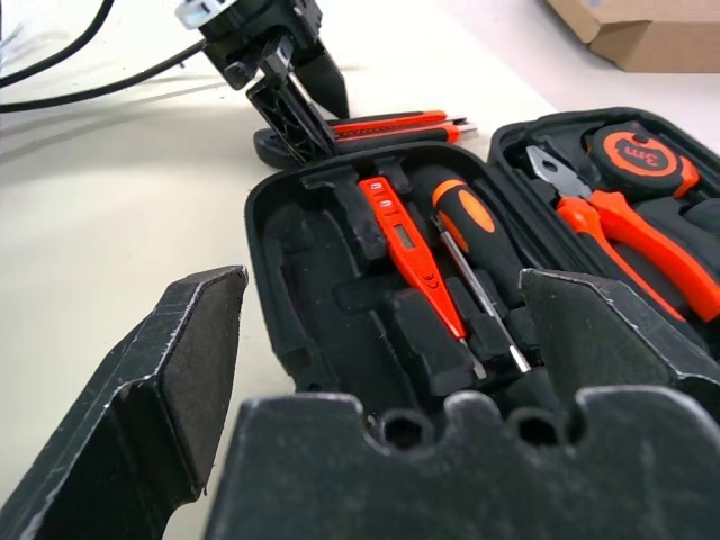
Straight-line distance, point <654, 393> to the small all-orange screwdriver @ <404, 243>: 17.5 cm.
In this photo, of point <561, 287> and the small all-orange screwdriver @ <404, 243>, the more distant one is the small all-orange screwdriver @ <404, 243>.
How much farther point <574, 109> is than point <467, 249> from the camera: 7.4 cm.
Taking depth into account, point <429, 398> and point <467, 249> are 8.3 cm apart.
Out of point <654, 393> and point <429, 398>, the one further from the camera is point <429, 398>.
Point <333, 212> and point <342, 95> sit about 8.9 cm from each other.
